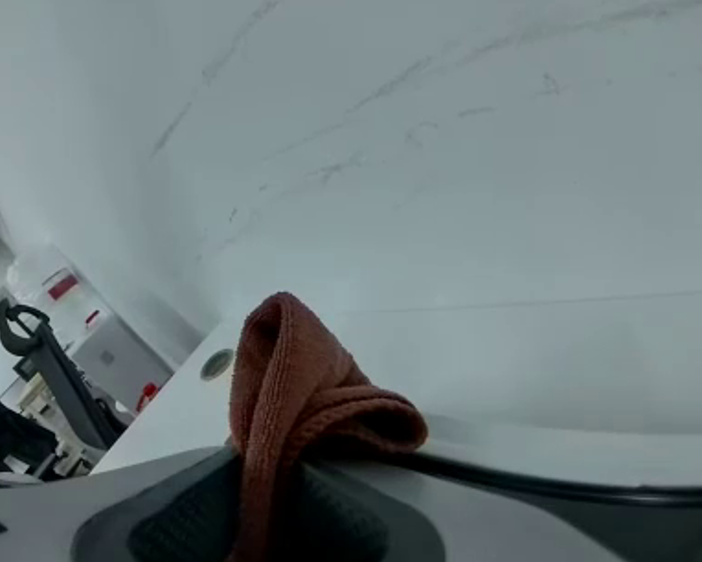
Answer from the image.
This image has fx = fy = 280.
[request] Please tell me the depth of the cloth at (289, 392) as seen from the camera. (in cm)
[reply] 8.6 cm
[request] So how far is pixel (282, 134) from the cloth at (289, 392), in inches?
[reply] 9.4 in
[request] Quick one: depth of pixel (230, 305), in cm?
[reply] 47.7 cm
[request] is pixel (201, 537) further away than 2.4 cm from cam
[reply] yes
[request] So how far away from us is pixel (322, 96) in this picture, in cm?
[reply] 21.0 cm
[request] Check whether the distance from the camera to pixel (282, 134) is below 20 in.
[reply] yes
